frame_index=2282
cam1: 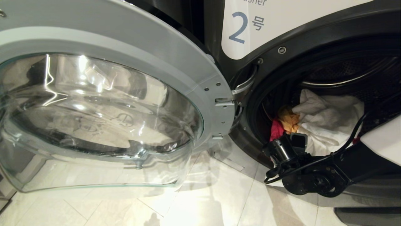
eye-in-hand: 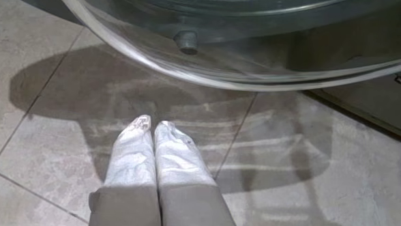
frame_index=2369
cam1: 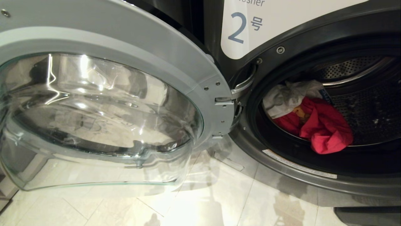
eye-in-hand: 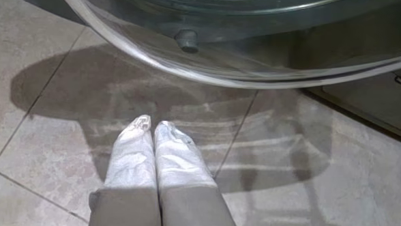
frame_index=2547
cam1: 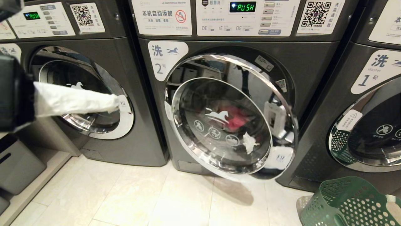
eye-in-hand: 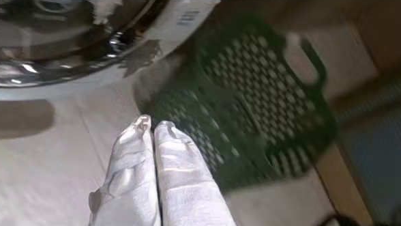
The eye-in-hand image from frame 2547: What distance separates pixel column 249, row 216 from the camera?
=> Seen from the camera, pixel column 249, row 216 lies at a depth of 144.4 cm.
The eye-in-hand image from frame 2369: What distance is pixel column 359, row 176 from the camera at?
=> In camera coordinates, pixel column 359, row 176 has a depth of 82.2 cm.
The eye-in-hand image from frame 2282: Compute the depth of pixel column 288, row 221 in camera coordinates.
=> The depth at pixel column 288, row 221 is 75.9 cm.
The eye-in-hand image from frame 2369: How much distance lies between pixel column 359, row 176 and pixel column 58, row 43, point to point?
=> The distance of pixel column 359, row 176 from pixel column 58, row 43 is about 58.8 cm.
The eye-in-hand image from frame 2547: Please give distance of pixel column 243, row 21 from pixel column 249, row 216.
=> A straight line from pixel column 243, row 21 to pixel column 249, row 216 would be 62.1 cm long.
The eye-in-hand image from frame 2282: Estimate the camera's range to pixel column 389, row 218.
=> The distance from the camera to pixel column 389, row 218 is 79.7 cm.
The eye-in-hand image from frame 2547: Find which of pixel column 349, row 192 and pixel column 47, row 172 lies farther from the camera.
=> Depth comparison of pixel column 349, row 192 and pixel column 47, row 172: the farther is pixel column 349, row 192.
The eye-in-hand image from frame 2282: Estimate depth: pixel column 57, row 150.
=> The distance between the lens and pixel column 57, row 150 is 72.8 cm.
